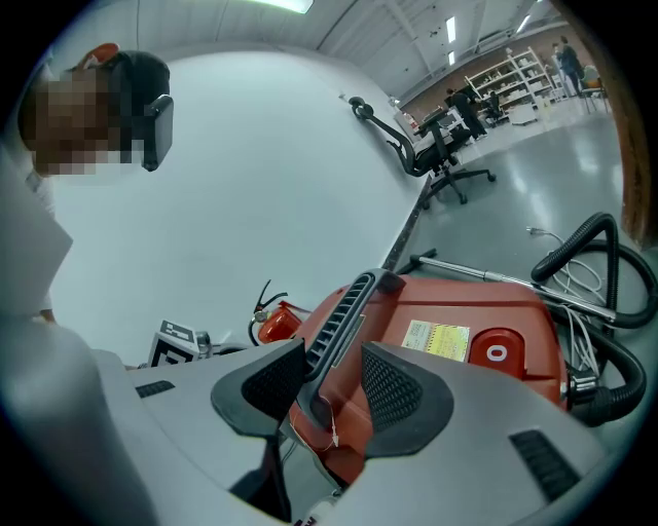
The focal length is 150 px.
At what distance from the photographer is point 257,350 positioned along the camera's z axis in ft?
0.271

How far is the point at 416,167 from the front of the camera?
97.7cm

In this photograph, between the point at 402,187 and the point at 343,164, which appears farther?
the point at 402,187

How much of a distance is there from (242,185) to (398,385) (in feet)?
2.283

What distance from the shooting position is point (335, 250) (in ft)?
2.329

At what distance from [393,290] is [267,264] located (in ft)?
1.617

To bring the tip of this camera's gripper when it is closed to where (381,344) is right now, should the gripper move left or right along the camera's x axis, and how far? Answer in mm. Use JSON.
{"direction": "right", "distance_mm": 42}

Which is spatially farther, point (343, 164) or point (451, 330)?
point (343, 164)

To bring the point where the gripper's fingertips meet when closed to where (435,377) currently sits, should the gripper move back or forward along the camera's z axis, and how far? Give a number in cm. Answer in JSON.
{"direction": "back", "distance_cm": 5.2}

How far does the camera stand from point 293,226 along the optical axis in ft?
2.011

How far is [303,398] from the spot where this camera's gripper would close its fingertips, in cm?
4.7

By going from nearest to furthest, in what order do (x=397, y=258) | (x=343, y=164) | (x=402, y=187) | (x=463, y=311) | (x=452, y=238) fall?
(x=463, y=311) < (x=452, y=238) < (x=343, y=164) < (x=397, y=258) < (x=402, y=187)

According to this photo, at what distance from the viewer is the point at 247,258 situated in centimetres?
50.3

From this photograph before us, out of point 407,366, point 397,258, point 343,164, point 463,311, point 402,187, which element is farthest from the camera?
point 402,187

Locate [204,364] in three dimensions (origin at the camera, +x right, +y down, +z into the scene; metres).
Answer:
(-0.067, 0.053, 0.060)

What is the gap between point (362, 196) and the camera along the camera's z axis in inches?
34.10

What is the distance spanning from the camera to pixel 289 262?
584mm

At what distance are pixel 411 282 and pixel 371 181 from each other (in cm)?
101.2

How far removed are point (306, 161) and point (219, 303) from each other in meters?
0.734

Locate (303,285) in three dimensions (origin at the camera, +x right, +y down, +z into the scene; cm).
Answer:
(-10.5, 8.0, 60.4)

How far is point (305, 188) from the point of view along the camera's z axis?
668 mm

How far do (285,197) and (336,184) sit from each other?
31.4 cm

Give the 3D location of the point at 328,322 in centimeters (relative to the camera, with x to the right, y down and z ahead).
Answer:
(-0.1, 4.5, 11.8)

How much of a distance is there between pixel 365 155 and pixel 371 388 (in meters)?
1.258

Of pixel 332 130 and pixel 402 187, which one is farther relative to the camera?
pixel 402 187

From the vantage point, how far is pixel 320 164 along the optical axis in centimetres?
73.2

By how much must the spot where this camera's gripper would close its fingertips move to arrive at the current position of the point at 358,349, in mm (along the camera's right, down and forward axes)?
(33, 26, 26)
